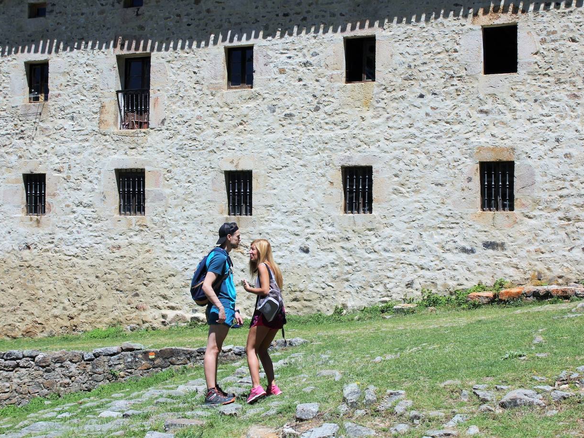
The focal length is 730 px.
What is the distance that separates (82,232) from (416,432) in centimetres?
1149

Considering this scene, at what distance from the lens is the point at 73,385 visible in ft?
37.6

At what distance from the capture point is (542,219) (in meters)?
12.5

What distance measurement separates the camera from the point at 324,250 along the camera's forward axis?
13806mm

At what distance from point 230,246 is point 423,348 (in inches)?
110

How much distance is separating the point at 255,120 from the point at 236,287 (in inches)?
130

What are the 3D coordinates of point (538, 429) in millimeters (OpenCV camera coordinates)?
(1792, 1527, 5305)

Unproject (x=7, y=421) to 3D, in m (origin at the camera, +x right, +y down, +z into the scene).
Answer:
(-3.27, 2.33, 8.47)

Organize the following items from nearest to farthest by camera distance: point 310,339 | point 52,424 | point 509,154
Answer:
1. point 52,424
2. point 310,339
3. point 509,154

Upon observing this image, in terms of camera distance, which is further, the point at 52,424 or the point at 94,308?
the point at 94,308

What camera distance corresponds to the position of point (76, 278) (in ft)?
51.4

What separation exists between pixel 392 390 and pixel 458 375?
2.33 ft

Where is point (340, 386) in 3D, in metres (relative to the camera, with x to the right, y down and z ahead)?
(0.46, 1.59, 6.96)

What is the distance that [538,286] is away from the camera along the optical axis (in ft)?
40.5

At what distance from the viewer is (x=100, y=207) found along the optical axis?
1548 cm

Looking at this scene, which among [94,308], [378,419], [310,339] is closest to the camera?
[378,419]

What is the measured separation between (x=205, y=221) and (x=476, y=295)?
5474mm

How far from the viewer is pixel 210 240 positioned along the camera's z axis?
48.1 feet

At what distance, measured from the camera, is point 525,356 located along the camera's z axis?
7.14 m

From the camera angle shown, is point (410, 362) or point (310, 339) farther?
point (310, 339)

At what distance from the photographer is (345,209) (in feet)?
45.5

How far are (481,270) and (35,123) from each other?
9.94 metres

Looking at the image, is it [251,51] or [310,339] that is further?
[251,51]
